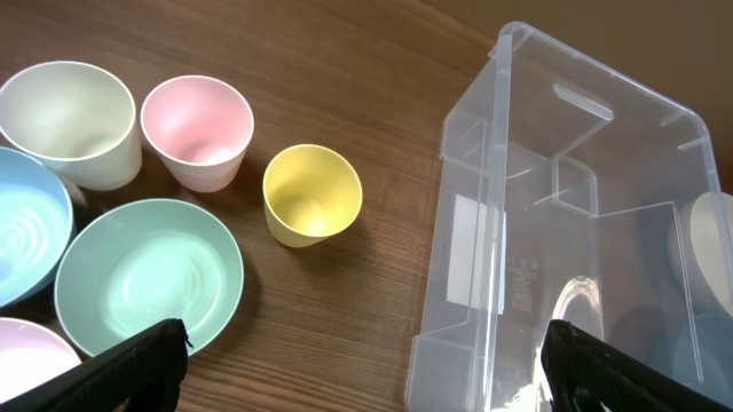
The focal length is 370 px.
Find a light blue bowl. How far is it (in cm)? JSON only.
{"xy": [37, 216], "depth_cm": 28.8}
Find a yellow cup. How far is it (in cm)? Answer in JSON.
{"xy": [312, 184], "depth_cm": 34.5}
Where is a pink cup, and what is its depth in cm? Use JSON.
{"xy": [197, 119], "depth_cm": 32.2}
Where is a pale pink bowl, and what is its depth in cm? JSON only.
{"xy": [39, 356], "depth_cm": 25.7}
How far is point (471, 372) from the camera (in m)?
0.241
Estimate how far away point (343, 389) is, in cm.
32.3
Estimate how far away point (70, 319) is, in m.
0.242
